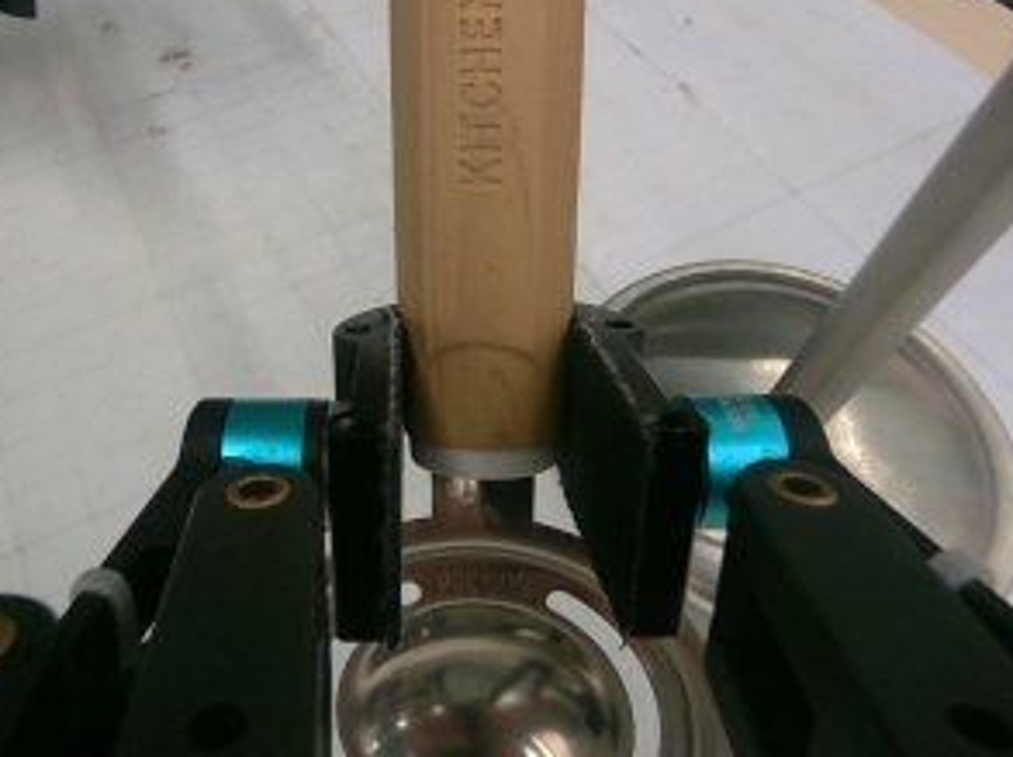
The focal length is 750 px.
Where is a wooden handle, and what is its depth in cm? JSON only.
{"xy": [485, 188], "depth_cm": 8.9}
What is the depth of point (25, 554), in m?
0.240
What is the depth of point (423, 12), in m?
0.087
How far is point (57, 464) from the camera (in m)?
0.257
